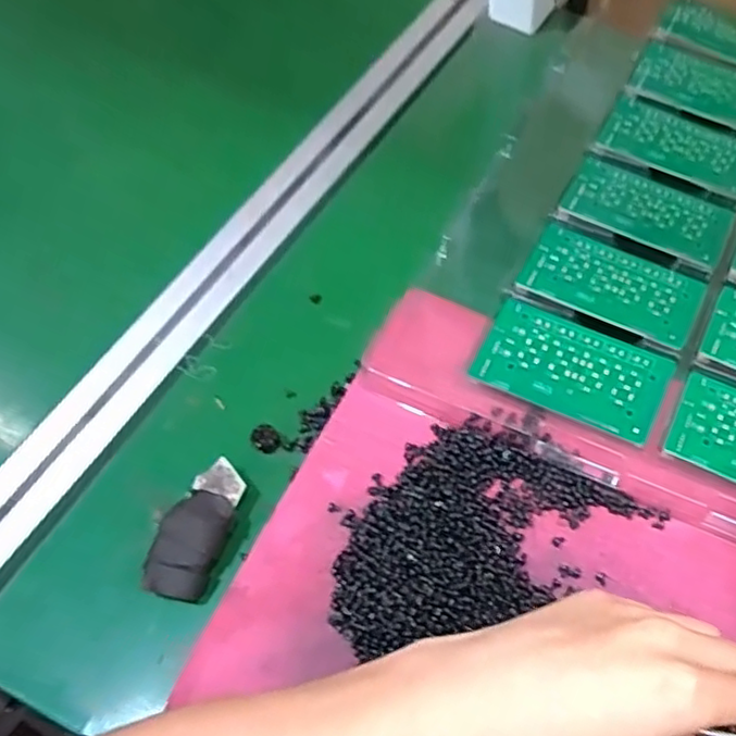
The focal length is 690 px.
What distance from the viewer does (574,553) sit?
334mm

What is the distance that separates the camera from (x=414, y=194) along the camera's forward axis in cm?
51.9

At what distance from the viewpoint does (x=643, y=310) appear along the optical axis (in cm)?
40.2

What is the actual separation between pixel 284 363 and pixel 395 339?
0.216 feet

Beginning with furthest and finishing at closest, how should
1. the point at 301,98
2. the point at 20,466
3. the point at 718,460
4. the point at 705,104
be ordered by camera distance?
1. the point at 301,98
2. the point at 705,104
3. the point at 20,466
4. the point at 718,460

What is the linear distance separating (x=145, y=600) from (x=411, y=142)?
1.175 ft

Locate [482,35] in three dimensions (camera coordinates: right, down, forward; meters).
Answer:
(0.097, -0.253, 0.585)

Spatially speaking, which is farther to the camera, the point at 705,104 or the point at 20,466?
the point at 705,104

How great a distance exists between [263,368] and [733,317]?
280mm

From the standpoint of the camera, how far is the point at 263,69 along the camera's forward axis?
2.105 ft

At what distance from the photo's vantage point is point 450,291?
0.450m

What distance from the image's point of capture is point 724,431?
348mm

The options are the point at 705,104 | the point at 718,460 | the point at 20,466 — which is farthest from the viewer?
the point at 705,104

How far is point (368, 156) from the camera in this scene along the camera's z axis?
1.731 ft

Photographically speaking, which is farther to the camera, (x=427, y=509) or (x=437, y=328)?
(x=437, y=328)

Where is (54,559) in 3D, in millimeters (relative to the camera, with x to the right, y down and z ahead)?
(-155, 103, 387)

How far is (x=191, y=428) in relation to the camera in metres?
0.418

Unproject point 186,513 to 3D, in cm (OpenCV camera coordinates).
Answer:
(-8.8, 7.8, 37.3)

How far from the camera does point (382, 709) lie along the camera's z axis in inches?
9.59

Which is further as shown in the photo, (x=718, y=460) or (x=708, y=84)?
(x=708, y=84)

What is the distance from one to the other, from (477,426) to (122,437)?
0.199 meters

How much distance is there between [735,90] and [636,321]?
9.17 inches

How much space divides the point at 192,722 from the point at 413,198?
36.7 cm
